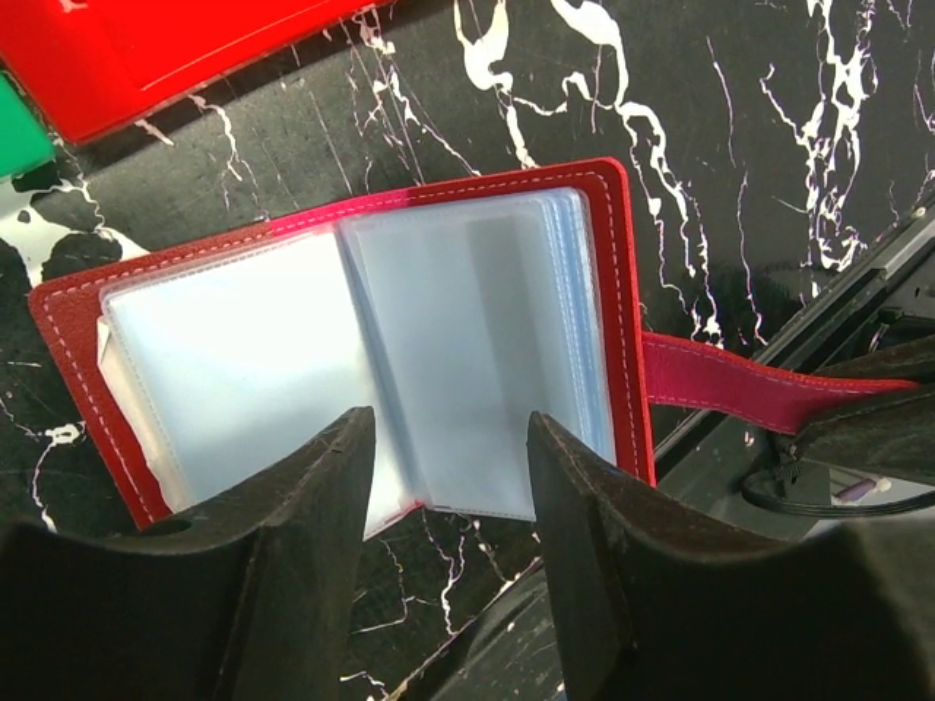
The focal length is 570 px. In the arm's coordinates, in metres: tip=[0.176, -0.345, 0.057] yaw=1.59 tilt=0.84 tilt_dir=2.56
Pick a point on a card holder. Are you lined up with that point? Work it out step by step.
Card holder: at (439, 322)
Spot straight below the gripper: (407, 402)
Gap right in the picture ≈ 0.003 m
Gap up in the picture ≈ 0.025 m
Picture right, in the arm's axes = (cos(yaw), sin(yaw)) = (cos(1.59), sin(1.59)) = (-0.019, 1.000)
Picture up, in the arm's axes = (-sin(yaw), cos(yaw)) = (-1.000, -0.019)
Move = gap right × picture right + gap up × picture up = 0.003 × (-0.019, 1.000) + 0.025 × (-1.000, -0.019) = (-0.025, 0.003) m
New position = tip + move = (0.176, -0.345) + (-0.025, 0.003) = (0.151, -0.342) m
Length of the move = √((-0.025)² + 0.003²) = 0.025 m
Lined up (within 0.02 m)? 0.025 ≥ 0.02, so no
